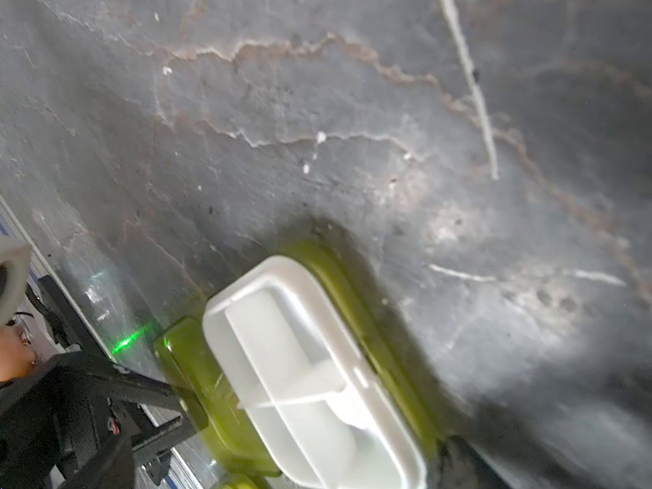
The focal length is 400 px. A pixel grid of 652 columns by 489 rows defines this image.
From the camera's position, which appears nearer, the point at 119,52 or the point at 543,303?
the point at 543,303

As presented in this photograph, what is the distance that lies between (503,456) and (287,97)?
96 millimetres

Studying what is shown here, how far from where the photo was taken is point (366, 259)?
4.04 inches

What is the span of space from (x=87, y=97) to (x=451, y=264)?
16.8 centimetres

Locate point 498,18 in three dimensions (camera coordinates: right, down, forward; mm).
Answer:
(27, -34, 65)

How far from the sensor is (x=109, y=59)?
0.468 ft

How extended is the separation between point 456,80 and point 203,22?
0.235ft

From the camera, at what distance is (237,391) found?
0.13 metres

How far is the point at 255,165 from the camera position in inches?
4.51

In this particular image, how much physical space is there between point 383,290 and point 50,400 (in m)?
0.18

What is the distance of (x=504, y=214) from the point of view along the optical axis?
7.7 cm

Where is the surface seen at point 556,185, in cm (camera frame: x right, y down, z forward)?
(3.8, -0.9, 7.0)

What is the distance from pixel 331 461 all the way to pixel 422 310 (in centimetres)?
5.2

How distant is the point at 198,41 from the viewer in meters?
0.11

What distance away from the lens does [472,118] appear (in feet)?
0.24

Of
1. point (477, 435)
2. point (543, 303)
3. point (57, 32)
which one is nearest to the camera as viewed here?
point (543, 303)

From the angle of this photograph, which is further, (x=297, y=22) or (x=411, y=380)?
(x=411, y=380)

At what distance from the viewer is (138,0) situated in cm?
11.8

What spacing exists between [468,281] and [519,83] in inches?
1.48

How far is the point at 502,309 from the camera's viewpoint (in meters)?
0.09

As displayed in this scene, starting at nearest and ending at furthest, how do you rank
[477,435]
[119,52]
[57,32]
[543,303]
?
[543,303] < [477,435] < [119,52] < [57,32]

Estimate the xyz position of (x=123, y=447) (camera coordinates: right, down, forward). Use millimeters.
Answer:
(-44, 41, 85)

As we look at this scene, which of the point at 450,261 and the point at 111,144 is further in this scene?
the point at 111,144
